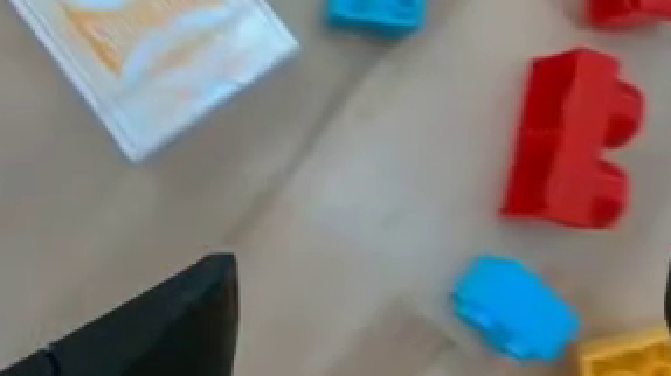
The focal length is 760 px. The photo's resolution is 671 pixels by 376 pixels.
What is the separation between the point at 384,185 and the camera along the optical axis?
11.00 inches

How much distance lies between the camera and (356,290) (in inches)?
10.88

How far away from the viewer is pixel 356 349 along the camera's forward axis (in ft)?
0.905

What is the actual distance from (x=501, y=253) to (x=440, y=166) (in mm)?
41

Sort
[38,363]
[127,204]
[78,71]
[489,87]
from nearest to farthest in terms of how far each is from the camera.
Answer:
[38,363] < [78,71] < [127,204] < [489,87]

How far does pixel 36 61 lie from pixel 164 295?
189mm

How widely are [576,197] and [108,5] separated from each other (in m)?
0.169

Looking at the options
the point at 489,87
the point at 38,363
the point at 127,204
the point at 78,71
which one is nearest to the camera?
the point at 38,363

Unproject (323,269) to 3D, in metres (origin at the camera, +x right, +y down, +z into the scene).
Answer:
(-0.004, 0.029, 0.274)

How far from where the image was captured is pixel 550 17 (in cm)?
29.5

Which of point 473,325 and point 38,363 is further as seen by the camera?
point 473,325

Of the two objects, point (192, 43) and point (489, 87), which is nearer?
point (192, 43)

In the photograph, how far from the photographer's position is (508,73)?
0.290 metres

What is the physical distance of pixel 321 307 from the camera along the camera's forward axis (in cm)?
27.4

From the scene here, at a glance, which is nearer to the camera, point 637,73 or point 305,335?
point 305,335

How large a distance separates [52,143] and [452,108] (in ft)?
0.464

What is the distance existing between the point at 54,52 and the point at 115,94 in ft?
0.073

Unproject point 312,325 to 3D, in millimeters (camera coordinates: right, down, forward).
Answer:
(-8, 49, 273)

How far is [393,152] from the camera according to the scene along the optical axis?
280mm

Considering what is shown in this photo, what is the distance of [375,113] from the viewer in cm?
27.9

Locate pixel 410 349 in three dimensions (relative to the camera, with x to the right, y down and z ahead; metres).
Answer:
(0.028, 0.059, 0.280)

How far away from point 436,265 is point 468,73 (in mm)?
74

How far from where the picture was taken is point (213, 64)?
249 mm
